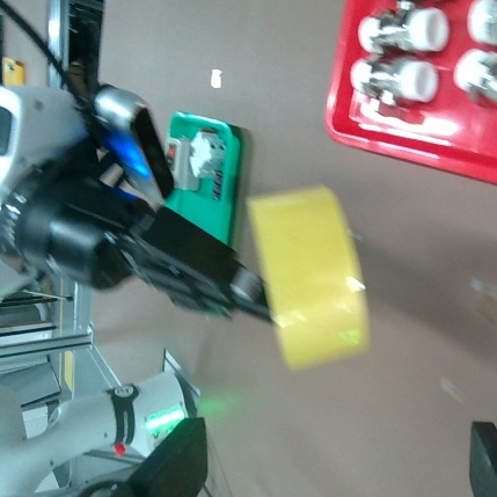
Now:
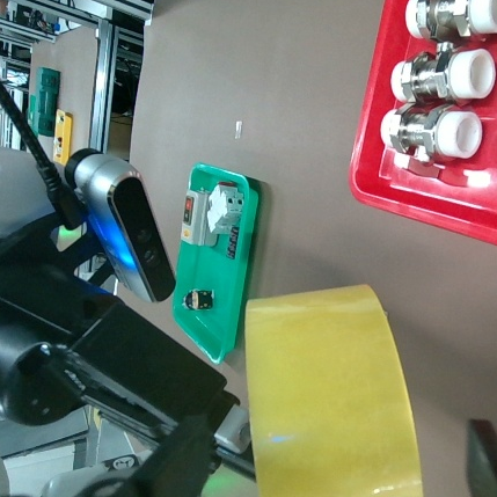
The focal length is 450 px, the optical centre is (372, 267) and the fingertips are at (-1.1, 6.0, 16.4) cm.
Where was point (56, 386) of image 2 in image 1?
[115, 262]
